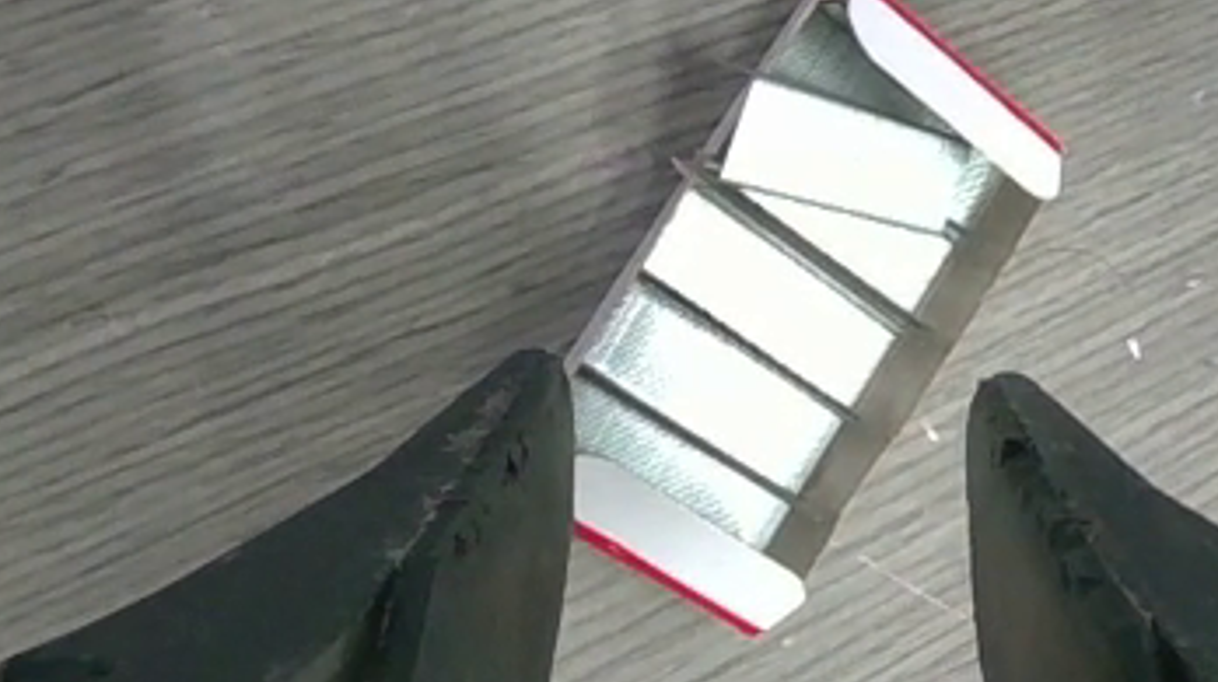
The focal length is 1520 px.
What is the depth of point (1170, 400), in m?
0.220
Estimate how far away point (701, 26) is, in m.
0.179
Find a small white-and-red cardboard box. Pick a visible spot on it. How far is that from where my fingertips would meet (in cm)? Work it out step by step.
Where the fingertips would meet: at (757, 397), depth ≈ 14.9 cm
Small white-and-red cardboard box: at (873, 180), depth ≈ 18.1 cm
Forward = object depth - fingertip depth = 18.1 - 14.9 = 3.2 cm
Right of the fingertips ≈ 1.3 cm
Down from the fingertips ≈ -2.2 cm
Distance = √(forward² + right² + down²) = √(3.2² + 1.3² + (-2.2)²) = 4.1 cm
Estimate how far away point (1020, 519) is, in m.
0.107
